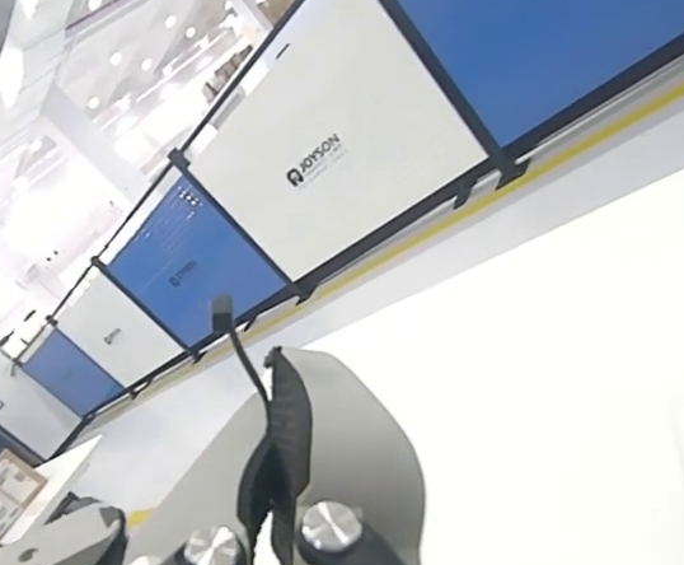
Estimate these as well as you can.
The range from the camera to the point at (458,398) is 0.39 m.
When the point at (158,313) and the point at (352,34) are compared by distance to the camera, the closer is the point at (352,34).
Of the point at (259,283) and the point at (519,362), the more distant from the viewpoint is the point at (259,283).
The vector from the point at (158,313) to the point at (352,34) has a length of 2.03 m.
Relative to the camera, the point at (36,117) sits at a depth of 5.45 m.
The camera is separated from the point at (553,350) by 0.37 m.
